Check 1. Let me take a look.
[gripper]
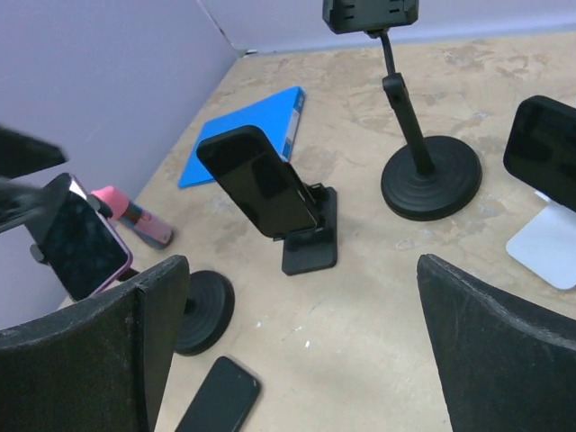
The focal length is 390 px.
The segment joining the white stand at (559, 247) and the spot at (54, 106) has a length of 72.4 centimetres.
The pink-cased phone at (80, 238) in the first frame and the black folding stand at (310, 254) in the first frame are 24.7 centimetres apart.
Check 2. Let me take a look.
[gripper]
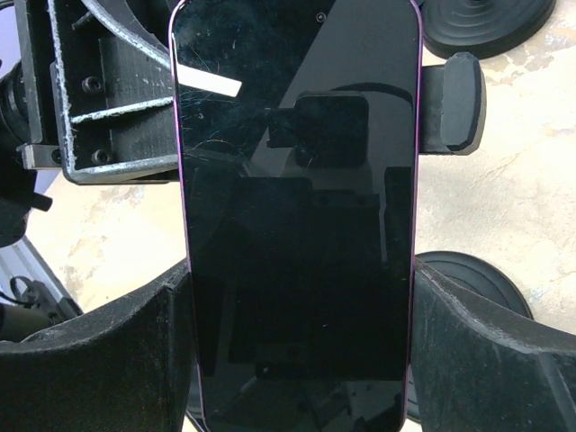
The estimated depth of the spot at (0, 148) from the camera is 23.1 centimetres.
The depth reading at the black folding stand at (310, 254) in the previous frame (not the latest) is 46.7 centimetres.
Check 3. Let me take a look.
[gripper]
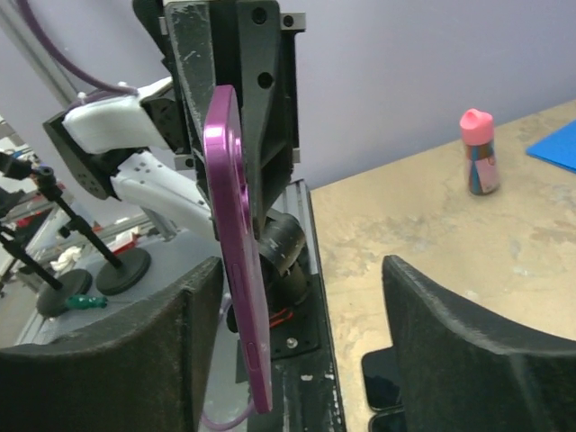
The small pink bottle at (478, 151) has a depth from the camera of 53.6 centimetres.
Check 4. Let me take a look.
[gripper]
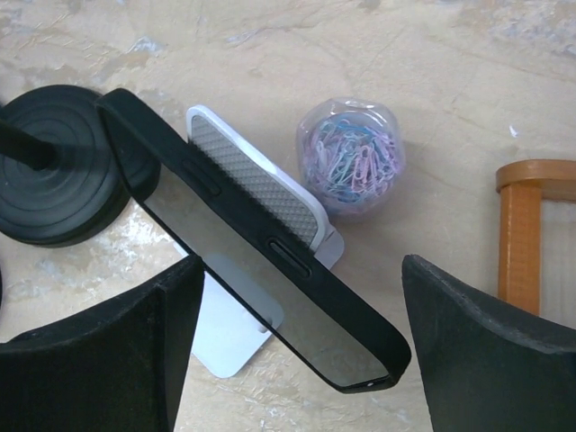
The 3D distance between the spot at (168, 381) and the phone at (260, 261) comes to 4.6 centimetres.
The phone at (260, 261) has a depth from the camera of 13.5 centimetres.
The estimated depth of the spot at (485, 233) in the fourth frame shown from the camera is 22.9 centimetres.
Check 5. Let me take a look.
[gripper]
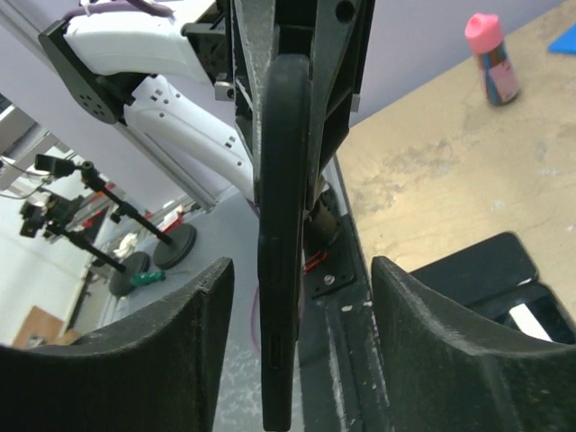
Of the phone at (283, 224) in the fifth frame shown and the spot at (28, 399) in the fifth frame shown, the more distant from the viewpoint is the phone at (283, 224) in the fifth frame shown.
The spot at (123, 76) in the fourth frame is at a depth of 28.5 centimetres.
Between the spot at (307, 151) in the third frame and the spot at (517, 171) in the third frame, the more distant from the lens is the spot at (307, 151) in the third frame.
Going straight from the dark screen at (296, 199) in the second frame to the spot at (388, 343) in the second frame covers 5.4 centimetres.
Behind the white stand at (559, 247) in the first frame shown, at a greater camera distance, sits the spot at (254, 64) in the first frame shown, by 47.7 centimetres.
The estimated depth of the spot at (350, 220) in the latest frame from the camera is 59.5 centimetres.
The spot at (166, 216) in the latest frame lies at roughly 95.0 centimetres from the camera.
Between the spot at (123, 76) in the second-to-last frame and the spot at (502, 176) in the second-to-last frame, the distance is 26.0 centimetres.
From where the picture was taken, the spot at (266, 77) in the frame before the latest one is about 27.0 centimetres away.
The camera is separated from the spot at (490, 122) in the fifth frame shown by 55.2 centimetres.
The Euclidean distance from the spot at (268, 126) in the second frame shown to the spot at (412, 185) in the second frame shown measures 4.5 centimetres.
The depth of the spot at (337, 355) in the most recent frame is 45.8 centimetres.
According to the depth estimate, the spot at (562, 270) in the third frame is 44.3 centimetres from the camera.
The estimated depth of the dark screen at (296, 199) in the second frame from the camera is 11.6 centimetres.
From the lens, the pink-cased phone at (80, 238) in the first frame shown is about 40.3 centimetres away.
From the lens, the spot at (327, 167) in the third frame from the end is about 76.2 centimetres away.
